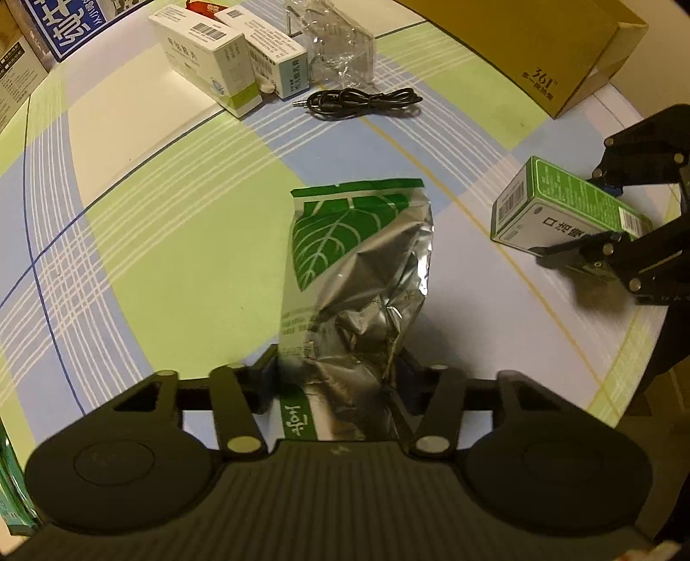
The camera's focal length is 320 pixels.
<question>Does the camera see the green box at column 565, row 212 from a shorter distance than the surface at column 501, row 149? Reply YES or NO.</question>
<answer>YES</answer>
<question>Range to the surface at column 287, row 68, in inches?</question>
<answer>7.6 inches</answer>
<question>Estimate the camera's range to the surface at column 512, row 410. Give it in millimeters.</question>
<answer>65 millimeters</answer>
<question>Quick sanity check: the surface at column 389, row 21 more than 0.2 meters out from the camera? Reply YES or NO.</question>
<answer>YES</answer>
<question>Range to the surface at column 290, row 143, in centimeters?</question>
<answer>20.4 centimeters</answer>
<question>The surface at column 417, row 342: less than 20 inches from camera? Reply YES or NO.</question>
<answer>YES</answer>
